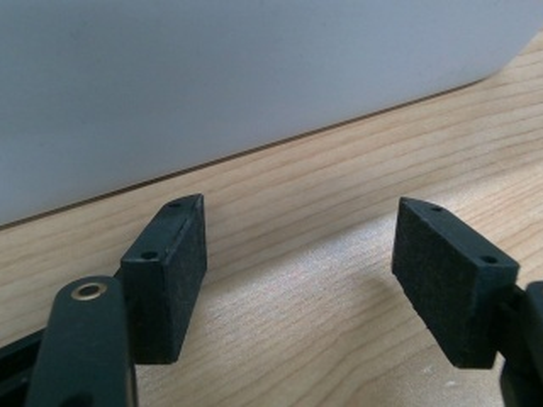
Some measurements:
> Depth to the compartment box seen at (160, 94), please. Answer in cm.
approx. 8.7 cm
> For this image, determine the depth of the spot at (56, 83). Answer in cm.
approx. 7.3 cm
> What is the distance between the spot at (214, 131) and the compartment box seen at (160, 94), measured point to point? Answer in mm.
approx. 24 mm
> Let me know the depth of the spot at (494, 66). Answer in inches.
approx. 6.1 in
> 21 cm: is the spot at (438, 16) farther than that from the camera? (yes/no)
no
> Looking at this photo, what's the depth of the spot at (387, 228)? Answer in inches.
approx. 4.7 in
